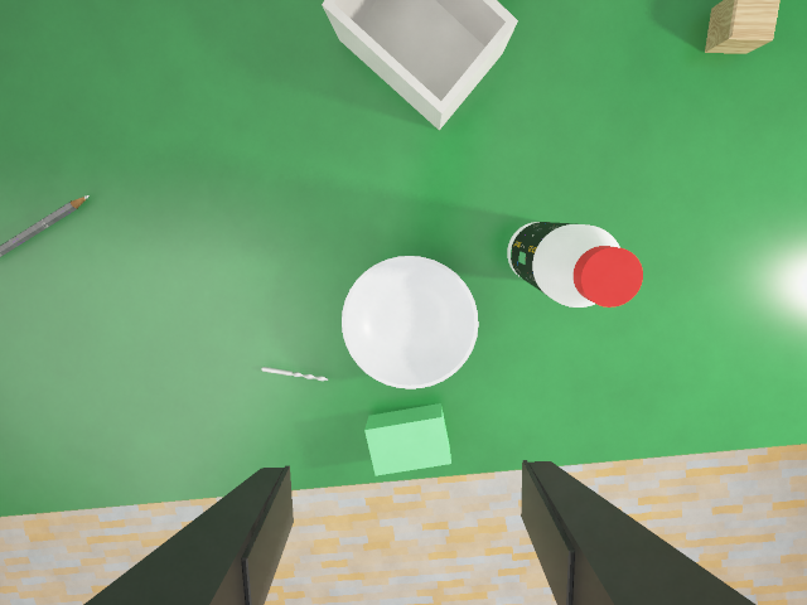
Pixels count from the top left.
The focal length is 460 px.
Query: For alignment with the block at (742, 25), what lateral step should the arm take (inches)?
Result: 9.1 inches right, more or less.
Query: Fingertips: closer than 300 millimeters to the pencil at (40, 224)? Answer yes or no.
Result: no
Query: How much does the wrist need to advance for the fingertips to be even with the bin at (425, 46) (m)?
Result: Approx. 0.267 meters.
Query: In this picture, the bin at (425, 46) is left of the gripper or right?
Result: right
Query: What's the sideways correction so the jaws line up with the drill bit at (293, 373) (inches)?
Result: My estimate is 3.8 inches left.
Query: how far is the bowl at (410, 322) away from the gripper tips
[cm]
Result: I estimate 27.1 centimeters.
